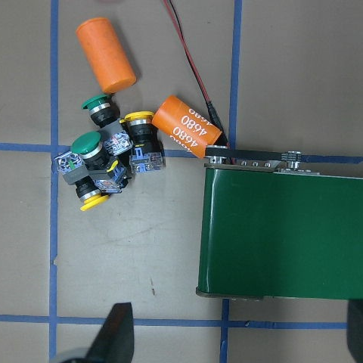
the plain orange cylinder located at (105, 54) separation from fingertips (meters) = 0.36
